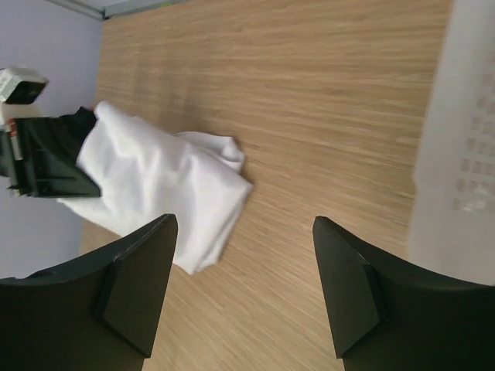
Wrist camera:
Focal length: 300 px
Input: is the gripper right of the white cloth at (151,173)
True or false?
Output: True.
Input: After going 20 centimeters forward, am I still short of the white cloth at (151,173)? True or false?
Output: False.
